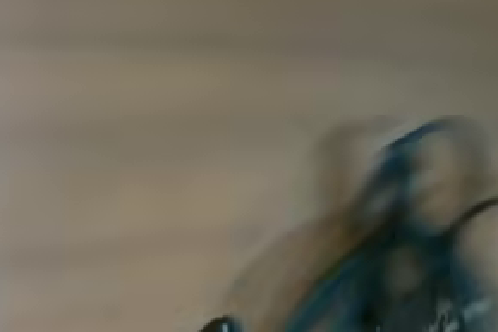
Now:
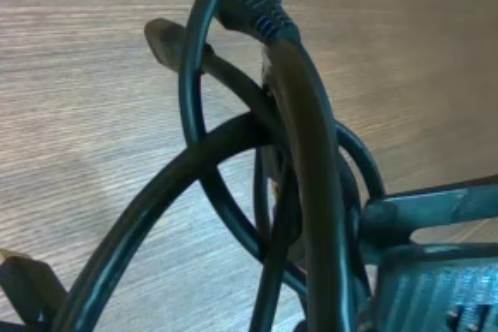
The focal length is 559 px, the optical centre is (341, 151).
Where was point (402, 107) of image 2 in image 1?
out of view
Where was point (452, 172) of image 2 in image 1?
out of view
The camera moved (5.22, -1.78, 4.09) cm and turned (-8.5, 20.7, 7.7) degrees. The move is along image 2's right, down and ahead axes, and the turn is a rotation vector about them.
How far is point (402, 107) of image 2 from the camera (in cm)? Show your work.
In image 1: out of view, so can't triangulate
Estimated depth: about 52.5 cm
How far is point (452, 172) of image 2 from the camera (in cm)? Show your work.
In image 1: out of view, so can't triangulate
Estimated depth: about 57.9 cm
